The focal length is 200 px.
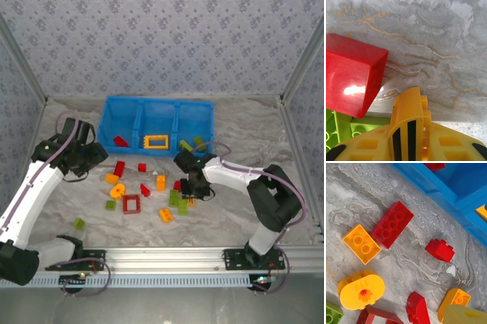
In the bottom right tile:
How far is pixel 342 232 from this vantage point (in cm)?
27.3

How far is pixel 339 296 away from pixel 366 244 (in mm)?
79

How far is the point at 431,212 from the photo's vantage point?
13.09 inches

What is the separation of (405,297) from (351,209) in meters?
0.165

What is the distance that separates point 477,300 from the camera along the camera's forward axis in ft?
1.290

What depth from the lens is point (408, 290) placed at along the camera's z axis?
1.076 feet

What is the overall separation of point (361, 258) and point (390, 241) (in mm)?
48

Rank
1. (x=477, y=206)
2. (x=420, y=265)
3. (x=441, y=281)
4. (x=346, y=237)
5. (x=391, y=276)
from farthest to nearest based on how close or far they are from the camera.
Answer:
(x=441, y=281), (x=420, y=265), (x=391, y=276), (x=477, y=206), (x=346, y=237)

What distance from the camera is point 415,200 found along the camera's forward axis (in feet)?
1.042

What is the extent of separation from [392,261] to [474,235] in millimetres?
148

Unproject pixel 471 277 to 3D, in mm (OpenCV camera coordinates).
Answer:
(119, 63, 382)

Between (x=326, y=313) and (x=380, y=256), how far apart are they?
4.36 inches

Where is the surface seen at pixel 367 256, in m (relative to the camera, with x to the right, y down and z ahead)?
(-0.054, 0.018, 0.270)

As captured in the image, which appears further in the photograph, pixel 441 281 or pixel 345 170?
pixel 441 281

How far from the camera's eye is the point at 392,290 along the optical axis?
0.315 m

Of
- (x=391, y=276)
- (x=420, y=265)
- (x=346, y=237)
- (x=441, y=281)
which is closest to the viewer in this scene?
(x=346, y=237)

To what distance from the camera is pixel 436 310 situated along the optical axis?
13.95 inches

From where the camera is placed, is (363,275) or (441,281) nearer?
(363,275)

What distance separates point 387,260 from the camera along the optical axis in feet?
1.006

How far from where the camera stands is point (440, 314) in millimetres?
347

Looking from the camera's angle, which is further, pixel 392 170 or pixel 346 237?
pixel 392 170

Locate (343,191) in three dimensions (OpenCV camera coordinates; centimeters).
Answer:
(-8.7, -7.3, 26.9)

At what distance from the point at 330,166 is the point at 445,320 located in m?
0.247
